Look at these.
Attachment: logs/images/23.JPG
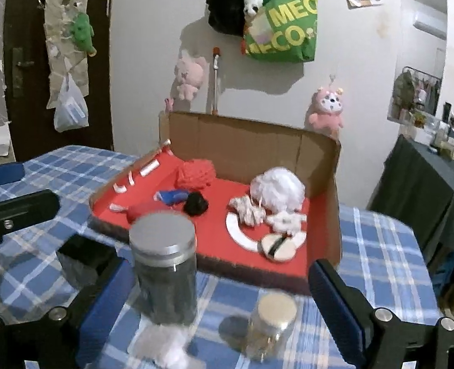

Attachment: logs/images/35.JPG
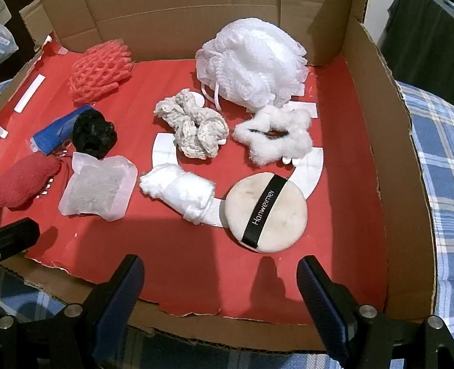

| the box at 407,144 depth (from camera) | 10.9 cm |
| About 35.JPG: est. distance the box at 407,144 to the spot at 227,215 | 11.4 cm |
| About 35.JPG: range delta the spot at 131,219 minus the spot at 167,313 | 4.9 cm |
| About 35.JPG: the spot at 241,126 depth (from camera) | 19.8 cm |
